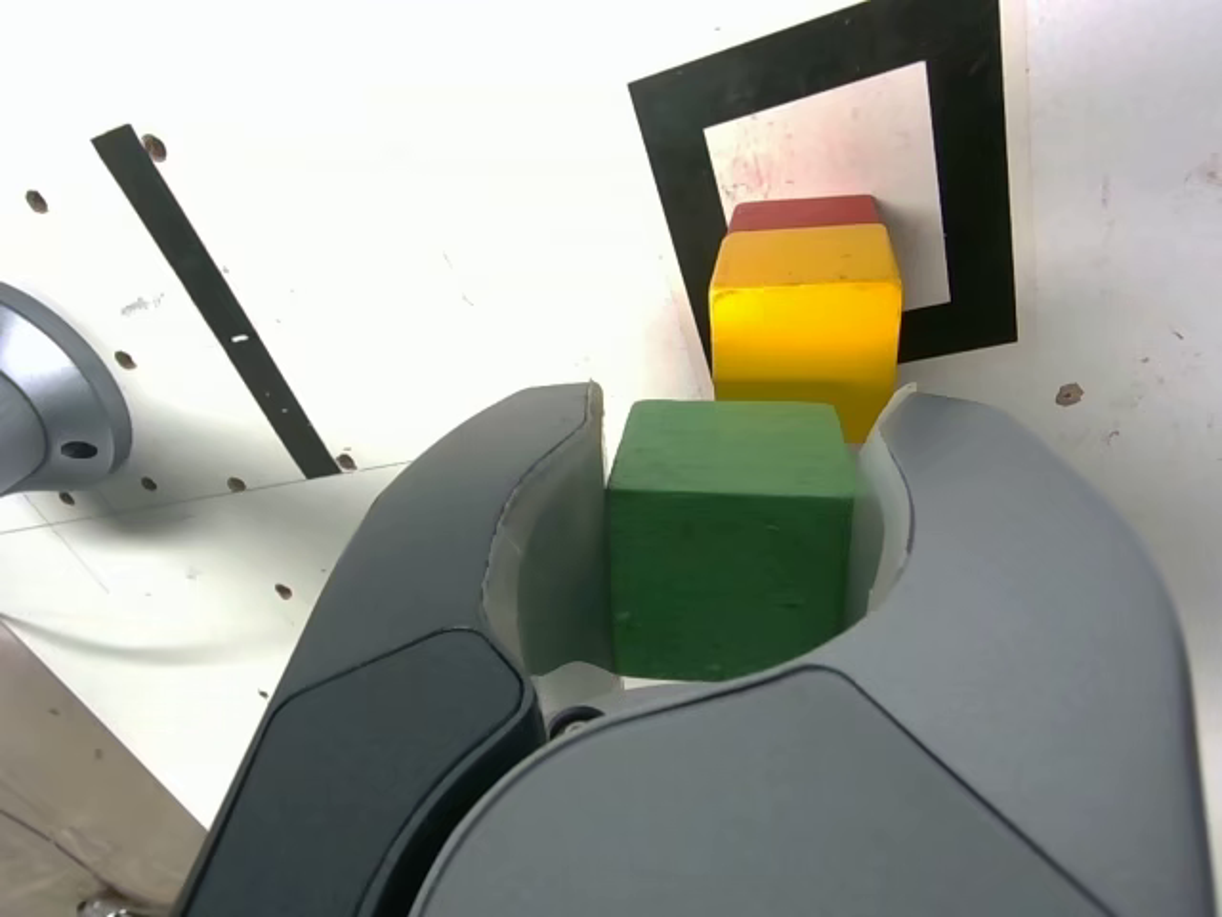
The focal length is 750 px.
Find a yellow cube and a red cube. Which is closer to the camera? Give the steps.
Yellow cube: at (804, 331), depth ≈ 15.5 cm
Red cube: at (804, 209), depth ≈ 21.3 cm
Compare the depths: 15.5 < 21.3
Answer: yellow cube
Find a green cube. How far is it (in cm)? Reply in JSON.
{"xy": [730, 539], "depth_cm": 11.6}
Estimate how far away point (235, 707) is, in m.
0.457
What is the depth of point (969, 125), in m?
0.204
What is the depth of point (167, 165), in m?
0.262
